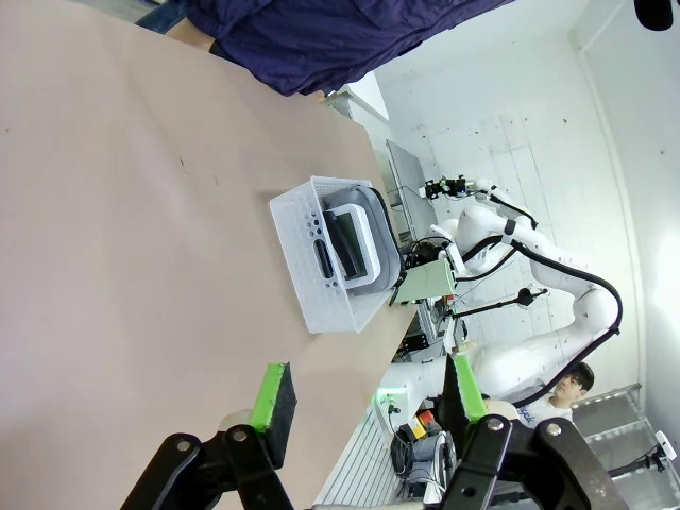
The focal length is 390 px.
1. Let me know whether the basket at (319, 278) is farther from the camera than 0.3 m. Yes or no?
yes
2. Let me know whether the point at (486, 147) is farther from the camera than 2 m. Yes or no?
yes
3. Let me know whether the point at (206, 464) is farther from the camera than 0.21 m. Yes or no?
no
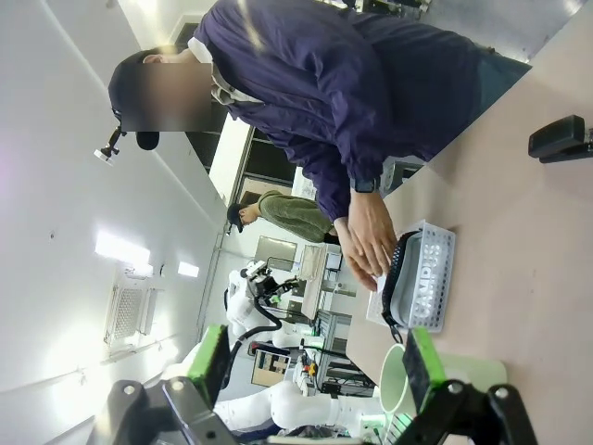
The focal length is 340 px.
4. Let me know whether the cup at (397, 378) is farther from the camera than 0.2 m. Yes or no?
yes
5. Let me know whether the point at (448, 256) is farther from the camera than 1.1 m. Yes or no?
no
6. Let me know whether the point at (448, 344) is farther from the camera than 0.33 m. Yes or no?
yes
